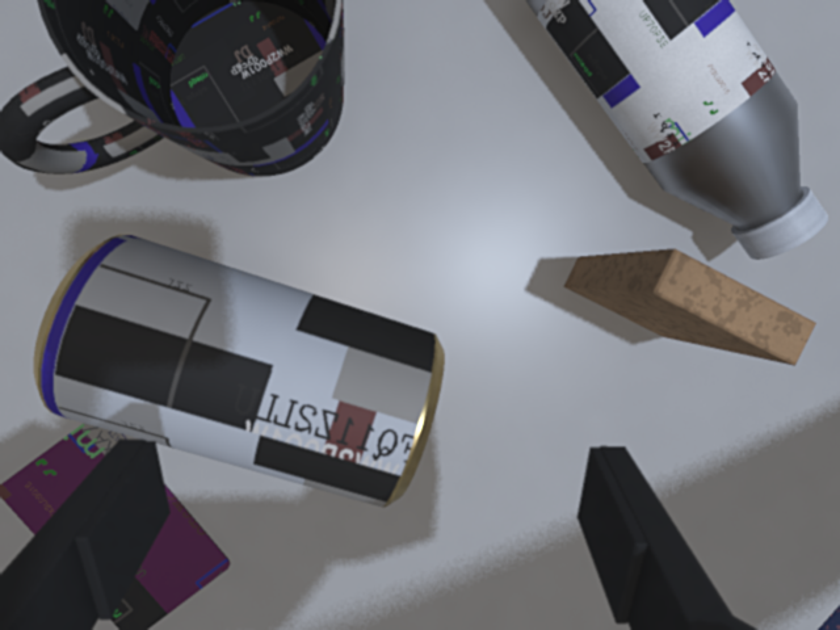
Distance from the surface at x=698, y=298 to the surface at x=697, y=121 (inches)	2.7 in
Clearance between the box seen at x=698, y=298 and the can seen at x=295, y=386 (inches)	2.4 in
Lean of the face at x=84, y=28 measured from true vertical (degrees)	2 degrees
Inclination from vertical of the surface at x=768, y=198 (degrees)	54 degrees
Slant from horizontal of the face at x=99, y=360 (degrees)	5 degrees
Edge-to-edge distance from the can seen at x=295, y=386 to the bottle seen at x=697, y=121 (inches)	4.3 in
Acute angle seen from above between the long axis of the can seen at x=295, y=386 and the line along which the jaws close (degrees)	17 degrees
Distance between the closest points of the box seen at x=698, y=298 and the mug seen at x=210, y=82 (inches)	4.5 in
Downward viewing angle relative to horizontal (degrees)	83 degrees
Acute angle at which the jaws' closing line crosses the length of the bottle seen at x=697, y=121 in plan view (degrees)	50 degrees
